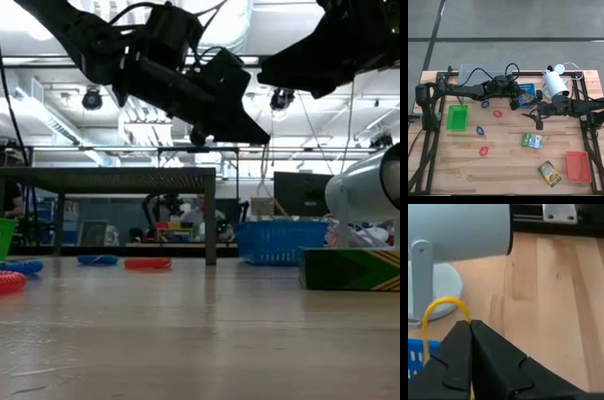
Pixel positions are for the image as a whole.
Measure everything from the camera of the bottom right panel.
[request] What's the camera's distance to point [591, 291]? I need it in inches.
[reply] 15.5 in
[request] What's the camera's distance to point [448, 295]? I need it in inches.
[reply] 13.6 in
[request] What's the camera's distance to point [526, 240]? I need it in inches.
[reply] 18.1 in
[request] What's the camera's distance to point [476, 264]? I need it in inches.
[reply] 16.2 in
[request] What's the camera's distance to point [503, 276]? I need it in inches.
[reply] 15.6 in
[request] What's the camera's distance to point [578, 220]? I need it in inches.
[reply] 18.5 in
